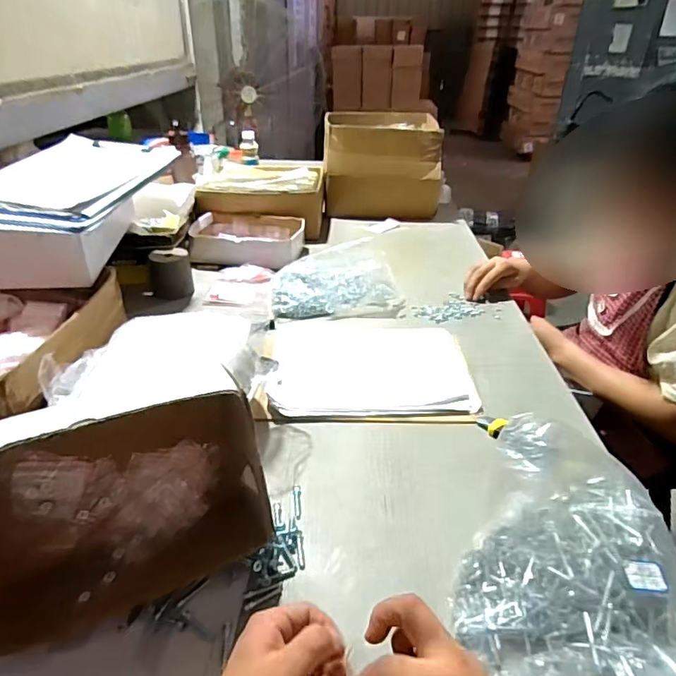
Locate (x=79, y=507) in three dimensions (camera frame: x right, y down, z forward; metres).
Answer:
(-0.252, 0.165, 0.496)

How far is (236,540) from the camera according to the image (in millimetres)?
539

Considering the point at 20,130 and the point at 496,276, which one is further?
the point at 20,130

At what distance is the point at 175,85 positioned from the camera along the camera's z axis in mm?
2260

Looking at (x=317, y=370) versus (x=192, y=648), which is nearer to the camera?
(x=192, y=648)

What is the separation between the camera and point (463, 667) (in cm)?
32.1

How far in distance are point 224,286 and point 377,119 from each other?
922 mm

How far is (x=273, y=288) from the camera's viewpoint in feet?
3.381

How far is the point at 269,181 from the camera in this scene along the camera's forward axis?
1.294 m

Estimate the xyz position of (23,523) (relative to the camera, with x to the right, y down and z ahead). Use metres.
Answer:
(-0.292, 0.173, 0.472)

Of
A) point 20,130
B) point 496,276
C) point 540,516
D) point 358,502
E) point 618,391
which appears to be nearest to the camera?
point 540,516

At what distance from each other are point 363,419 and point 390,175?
0.971m

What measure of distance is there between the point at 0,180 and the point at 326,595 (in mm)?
815

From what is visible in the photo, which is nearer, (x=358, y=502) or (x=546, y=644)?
(x=546, y=644)

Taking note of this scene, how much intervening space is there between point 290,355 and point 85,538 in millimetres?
416

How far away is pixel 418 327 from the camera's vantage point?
936 mm

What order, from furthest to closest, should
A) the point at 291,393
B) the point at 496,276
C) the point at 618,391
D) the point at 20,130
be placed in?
1. the point at 20,130
2. the point at 496,276
3. the point at 618,391
4. the point at 291,393

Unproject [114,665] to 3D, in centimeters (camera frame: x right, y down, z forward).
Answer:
(-18.7, 27.4, 42.5)

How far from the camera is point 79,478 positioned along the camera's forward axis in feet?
1.606

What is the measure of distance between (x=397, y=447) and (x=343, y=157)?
1039mm

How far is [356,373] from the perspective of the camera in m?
0.810

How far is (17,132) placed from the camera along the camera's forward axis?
1112 mm

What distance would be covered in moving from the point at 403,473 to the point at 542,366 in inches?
13.62
